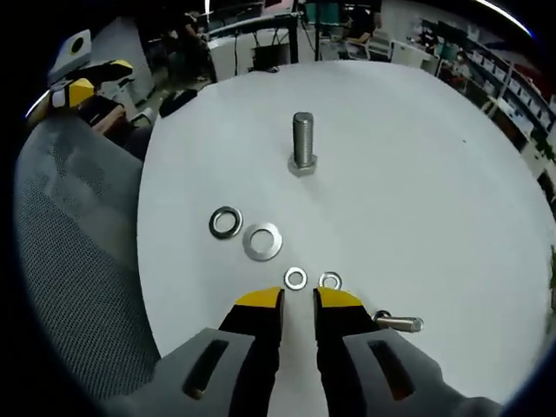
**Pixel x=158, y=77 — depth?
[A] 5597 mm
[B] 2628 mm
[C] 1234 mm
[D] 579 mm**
B

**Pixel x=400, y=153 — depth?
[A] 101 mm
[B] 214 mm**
B

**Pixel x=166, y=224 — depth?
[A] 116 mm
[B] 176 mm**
B

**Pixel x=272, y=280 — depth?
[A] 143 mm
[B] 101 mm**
A

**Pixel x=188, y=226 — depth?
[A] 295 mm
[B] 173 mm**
B

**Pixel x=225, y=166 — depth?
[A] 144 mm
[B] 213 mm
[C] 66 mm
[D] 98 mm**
B

